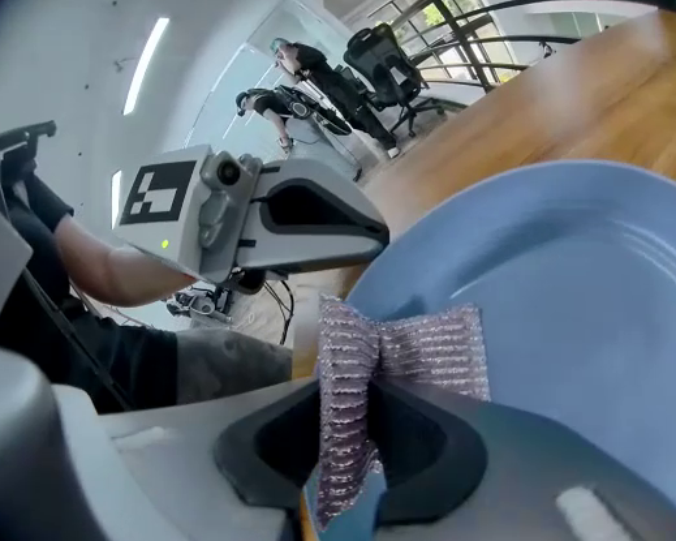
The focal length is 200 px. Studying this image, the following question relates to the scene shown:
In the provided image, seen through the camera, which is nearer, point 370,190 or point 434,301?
point 434,301

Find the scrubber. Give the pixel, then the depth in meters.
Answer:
(392,359), 0.109 meters

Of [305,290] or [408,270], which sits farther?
[305,290]

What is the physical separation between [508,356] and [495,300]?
0.03 m

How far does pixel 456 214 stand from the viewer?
0.324ft

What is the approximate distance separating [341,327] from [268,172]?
13.2 centimetres

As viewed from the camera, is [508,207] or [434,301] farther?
[434,301]

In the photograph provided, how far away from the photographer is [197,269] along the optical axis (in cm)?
12.6

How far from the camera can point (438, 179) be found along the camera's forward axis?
0.553ft

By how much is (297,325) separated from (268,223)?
15.0 cm

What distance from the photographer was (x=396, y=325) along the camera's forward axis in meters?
0.12

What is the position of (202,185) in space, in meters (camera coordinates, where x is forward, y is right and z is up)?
(0.119, -0.095, 0.059)

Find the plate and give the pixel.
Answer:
(599, 312)

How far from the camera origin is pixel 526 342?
6.9cm

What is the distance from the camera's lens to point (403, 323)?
0.386ft

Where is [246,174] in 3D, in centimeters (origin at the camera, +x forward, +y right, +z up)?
(13.8, -7.1, 7.4)

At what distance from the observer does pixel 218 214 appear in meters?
0.12

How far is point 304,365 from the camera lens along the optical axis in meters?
0.20

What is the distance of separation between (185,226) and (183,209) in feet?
0.04
